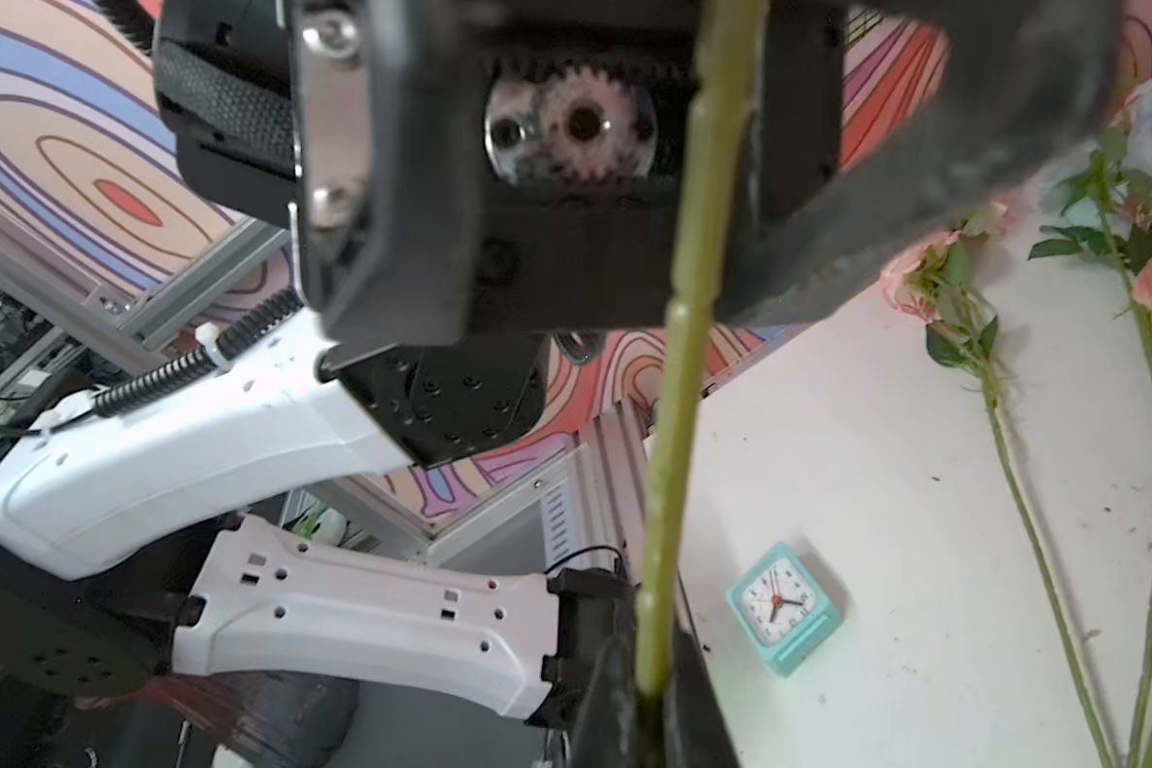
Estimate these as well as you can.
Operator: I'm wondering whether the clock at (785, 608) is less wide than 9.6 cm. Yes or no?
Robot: Yes
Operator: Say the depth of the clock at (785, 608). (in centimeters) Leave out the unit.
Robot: 46.5
